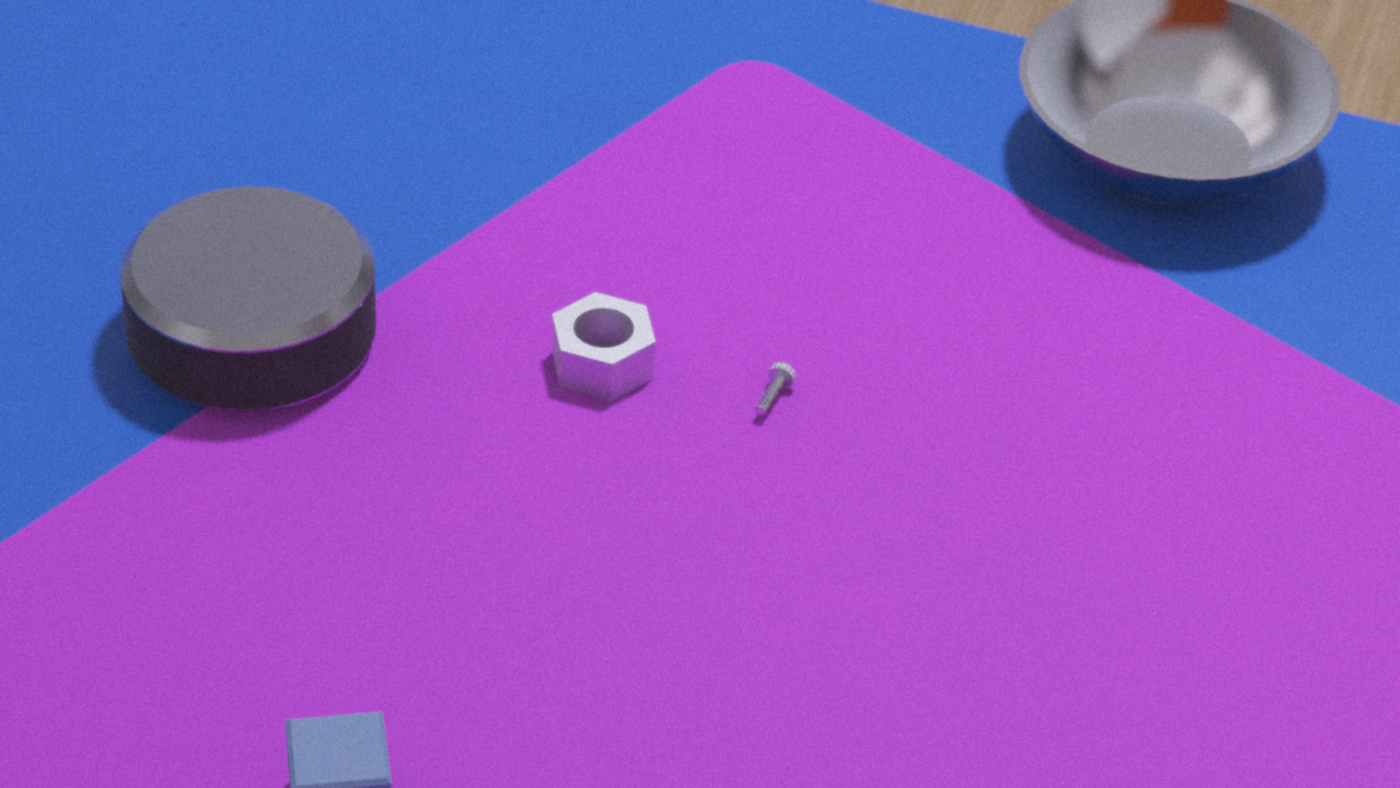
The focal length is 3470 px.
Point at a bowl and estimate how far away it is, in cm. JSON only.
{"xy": [1178, 95], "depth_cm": 130.3}
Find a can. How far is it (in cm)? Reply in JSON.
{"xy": [249, 299], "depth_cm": 114.8}
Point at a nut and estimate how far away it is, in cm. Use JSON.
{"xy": [607, 330], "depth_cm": 118.7}
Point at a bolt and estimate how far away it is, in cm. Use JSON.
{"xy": [778, 382], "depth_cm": 117.1}
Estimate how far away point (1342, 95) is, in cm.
255.3
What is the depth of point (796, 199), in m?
1.25
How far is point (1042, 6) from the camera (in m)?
2.62
